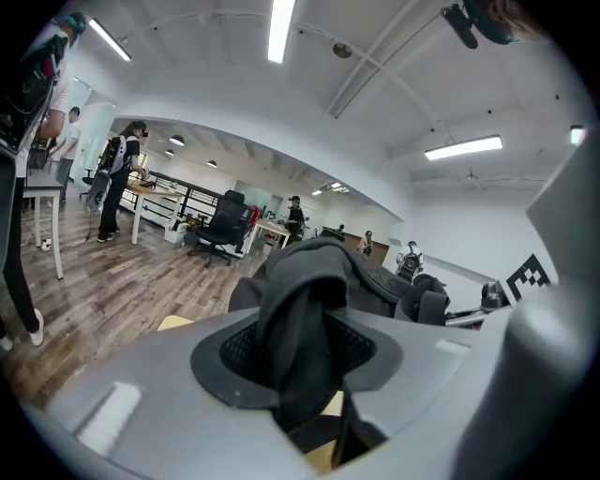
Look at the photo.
depth from camera for pixel (x=225, y=277) 1.75 m
Is pixel (x=264, y=247) further away from the camera than pixel (x=229, y=210)? True or false? true
Tell me which of pixel (x=412, y=173) and pixel (x=401, y=128) is more distant from the lens. pixel (x=412, y=173)
How far is pixel (x=376, y=118) from me, looking through this camera? 2.00 m
distance from camera to pixel (x=302, y=111)? 2.23 m
need distance pixel (x=229, y=210) to pixel (x=376, y=118) 3.21 m
